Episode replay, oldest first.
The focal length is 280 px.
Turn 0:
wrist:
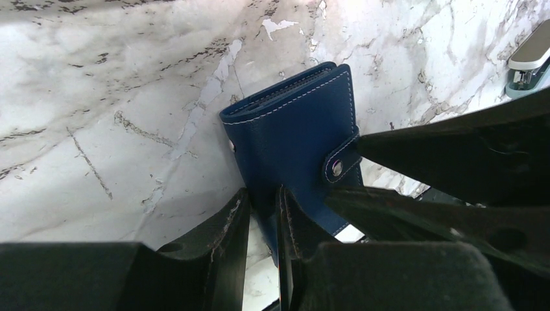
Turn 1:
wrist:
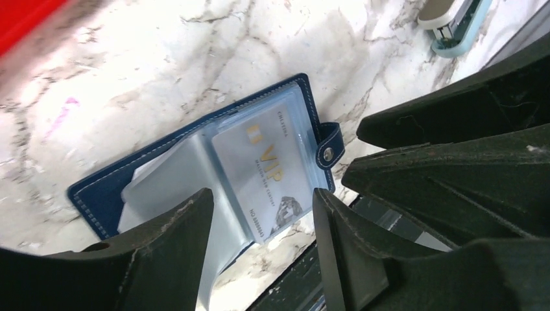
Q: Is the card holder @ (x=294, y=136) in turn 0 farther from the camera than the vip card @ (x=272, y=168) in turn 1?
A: no
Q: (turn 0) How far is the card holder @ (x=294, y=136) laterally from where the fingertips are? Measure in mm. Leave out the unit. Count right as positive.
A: +16
